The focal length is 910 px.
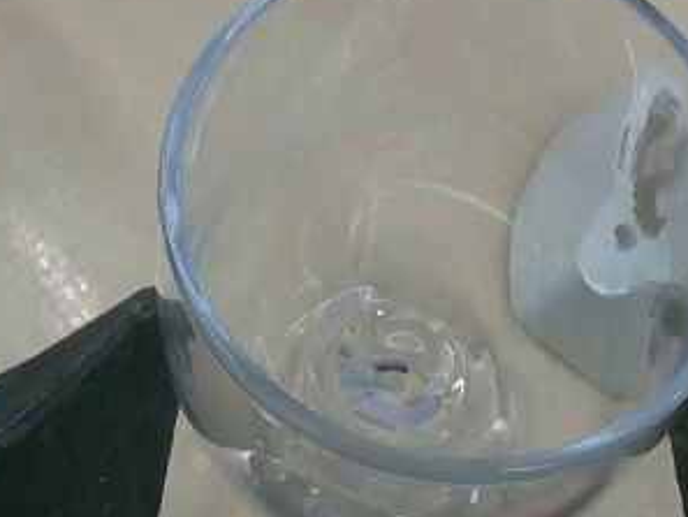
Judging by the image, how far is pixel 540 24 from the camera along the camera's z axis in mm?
138

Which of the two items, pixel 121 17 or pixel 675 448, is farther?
pixel 121 17

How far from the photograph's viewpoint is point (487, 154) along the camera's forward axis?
16.0 centimetres

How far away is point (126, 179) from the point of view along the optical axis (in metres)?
0.314

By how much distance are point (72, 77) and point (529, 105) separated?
0.712ft

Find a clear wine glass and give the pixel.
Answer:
[452, 246]

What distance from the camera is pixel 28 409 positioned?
10.1cm

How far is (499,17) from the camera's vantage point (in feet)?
0.456

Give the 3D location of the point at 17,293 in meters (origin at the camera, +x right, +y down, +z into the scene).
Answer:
(-0.103, 0.010, 0.300)

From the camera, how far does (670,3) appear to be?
1.155ft

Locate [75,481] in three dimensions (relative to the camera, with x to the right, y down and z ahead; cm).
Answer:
(-3.0, 2.5, 10.8)

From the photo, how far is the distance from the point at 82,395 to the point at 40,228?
211 mm

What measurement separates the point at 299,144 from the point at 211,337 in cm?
4.7

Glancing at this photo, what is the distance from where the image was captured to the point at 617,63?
13.5 centimetres

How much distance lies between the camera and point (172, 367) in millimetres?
142

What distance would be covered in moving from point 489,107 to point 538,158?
0.042ft
